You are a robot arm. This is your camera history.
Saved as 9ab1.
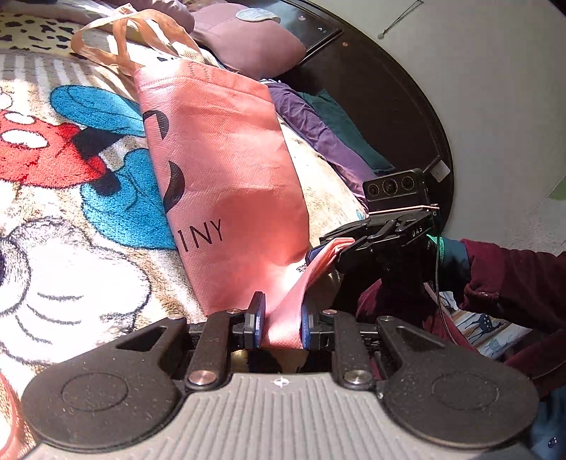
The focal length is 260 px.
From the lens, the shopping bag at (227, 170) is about 180 millimeters away.
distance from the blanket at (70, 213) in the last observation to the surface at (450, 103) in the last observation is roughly 1406 millimeters
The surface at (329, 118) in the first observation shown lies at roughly 904 millimeters from the camera.
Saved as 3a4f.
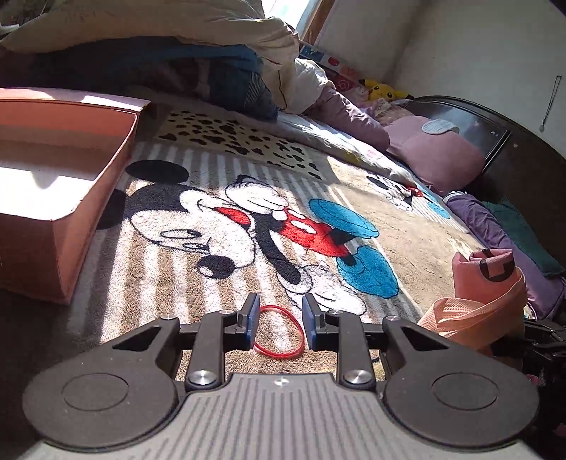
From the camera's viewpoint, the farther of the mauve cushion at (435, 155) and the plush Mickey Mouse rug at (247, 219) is the mauve cushion.
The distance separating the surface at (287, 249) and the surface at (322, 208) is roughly 130 millimeters.
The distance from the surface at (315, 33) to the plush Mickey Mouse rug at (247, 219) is 1925 millimeters.
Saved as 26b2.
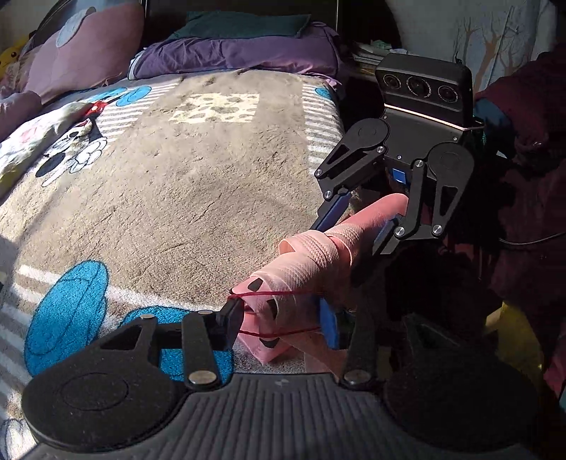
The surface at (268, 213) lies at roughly 243 millimeters from the camera.
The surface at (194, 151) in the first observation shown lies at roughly 163 millimeters from the camera.
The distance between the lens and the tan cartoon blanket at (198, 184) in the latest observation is 261 millimeters.
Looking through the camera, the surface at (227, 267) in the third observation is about 201 millimeters away.
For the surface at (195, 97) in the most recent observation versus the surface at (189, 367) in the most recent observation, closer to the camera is the surface at (189, 367) in the most recent observation.
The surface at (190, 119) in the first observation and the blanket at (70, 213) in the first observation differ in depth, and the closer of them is the blanket at (70, 213) in the first observation.
